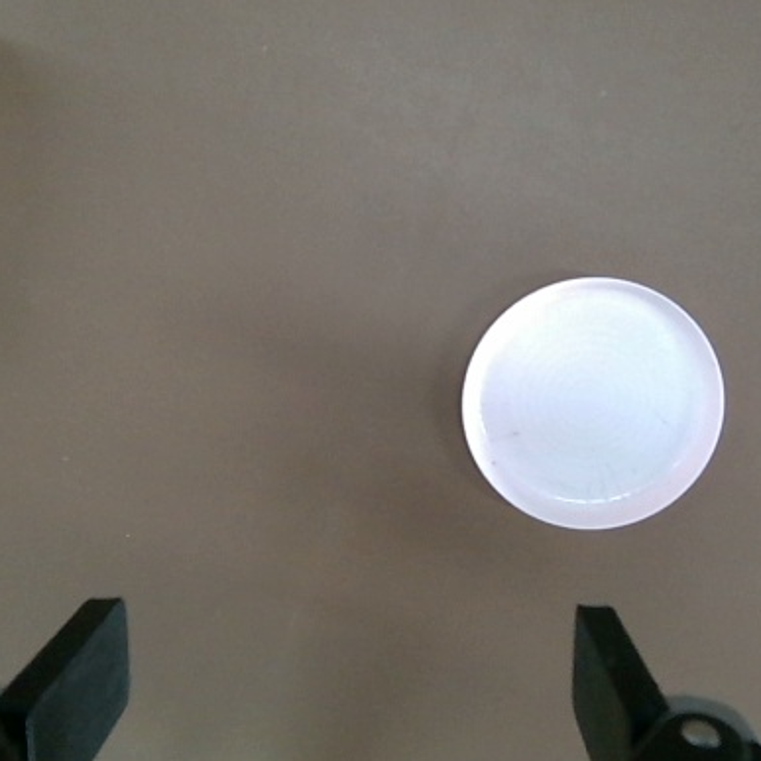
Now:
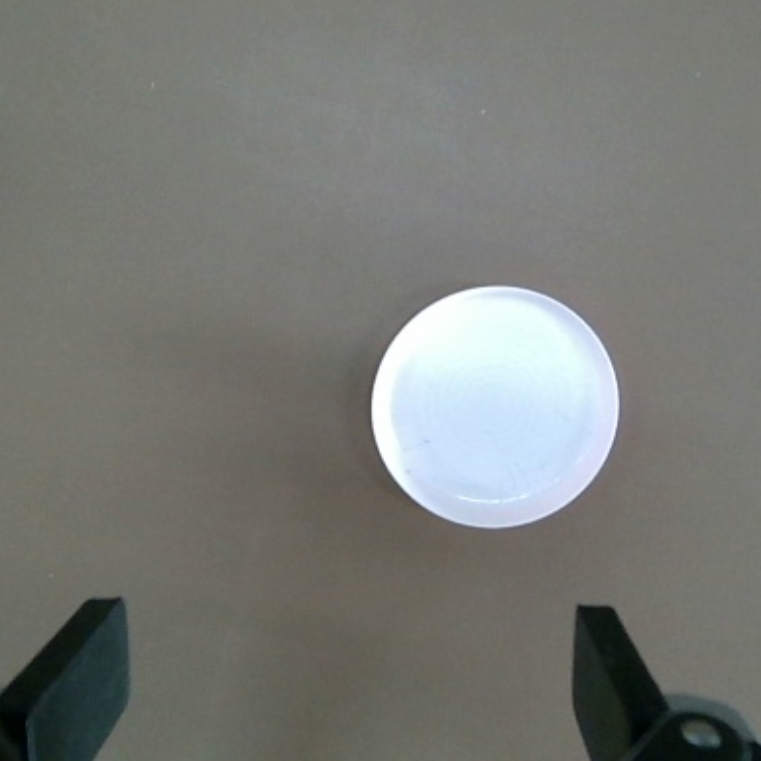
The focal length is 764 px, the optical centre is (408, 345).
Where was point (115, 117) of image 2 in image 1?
[223, 78]
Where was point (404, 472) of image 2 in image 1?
[489, 464]
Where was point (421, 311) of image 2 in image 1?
[522, 299]
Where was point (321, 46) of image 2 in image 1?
[439, 15]
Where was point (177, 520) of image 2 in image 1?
[255, 492]
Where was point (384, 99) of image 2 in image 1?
[500, 74]
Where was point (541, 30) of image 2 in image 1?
[674, 9]
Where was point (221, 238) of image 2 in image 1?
[321, 209]
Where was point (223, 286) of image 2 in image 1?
[319, 258]
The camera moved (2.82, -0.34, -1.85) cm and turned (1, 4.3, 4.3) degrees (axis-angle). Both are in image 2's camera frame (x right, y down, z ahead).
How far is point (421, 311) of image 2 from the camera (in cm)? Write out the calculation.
Same point in image 1: (522, 299)
Lens distortion: small
With the camera's turn undone = (522, 299) rotated by (-1, -4.3, -4.3) degrees = (461, 306)
Disparity in x = 461 - 421 = 40 px
Pixels from centre = 461 - 408 = 53 px
Depth = (focal length * move right - pixels from centre * move ahead) / disparity = (764 * 2.82 - 53 * (-1.85)) / 40 = (2154.48 - (-98.05)) / 40 = 2252.53 / 40 = 56.3 cm
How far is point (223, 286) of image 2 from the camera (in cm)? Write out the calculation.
Same point in image 1: (319, 258)
Lens distortion: small
With the camera's turn undone = (319, 258) rotated by (-1, -4.3, -4.3) degrees = (255, 280)
Disparity in x = 255 - 223 = 32 px
Pixels from centre = 255 - 408 = -153 px
Depth = (focal length * move right - pixels from centre * move ahead) / disparity = (764 * 2.82 - (-153) * (-1.85)) / 32 = (2154.48 - 283.05) / 32 = 1871.43 / 32 = 58.5 cm
